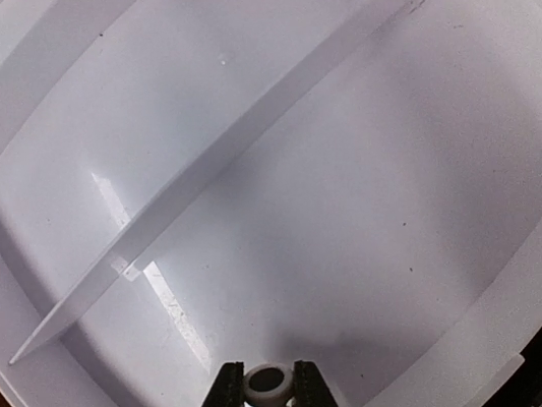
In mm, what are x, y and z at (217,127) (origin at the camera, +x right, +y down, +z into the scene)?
(-19, -26, 116)

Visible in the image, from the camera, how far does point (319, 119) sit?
114 millimetres

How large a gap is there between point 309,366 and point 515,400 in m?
0.09

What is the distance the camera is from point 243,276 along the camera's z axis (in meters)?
0.12

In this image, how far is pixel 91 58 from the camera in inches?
4.71

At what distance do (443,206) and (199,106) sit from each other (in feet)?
0.30

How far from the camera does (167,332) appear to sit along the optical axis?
117mm

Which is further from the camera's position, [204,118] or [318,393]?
[204,118]

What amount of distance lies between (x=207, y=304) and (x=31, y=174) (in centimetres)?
9.2

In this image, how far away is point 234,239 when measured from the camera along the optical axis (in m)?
0.12

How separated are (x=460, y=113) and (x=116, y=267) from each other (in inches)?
5.43

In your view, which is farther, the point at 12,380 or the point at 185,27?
the point at 185,27

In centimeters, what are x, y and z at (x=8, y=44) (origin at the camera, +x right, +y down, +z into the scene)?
(-12.9, -7.7, 12.2)

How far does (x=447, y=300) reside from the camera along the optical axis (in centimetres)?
11.1

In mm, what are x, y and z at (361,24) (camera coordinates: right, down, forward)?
(34, -66, 113)

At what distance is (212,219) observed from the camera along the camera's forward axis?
0.380 feet

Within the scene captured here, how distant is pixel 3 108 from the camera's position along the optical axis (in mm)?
106

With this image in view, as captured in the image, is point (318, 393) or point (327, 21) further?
point (327, 21)

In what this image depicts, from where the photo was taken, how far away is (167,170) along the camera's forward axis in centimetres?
11.7

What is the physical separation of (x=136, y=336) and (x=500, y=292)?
13.4cm

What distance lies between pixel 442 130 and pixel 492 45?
0.156 feet
